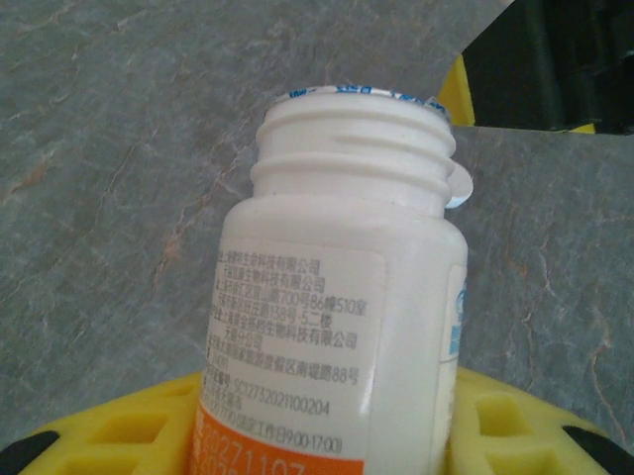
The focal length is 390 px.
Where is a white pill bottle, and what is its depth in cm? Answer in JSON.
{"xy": [335, 319], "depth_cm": 5.3}
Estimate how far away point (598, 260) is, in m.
0.367
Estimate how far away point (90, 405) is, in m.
0.208
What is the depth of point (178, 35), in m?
0.339
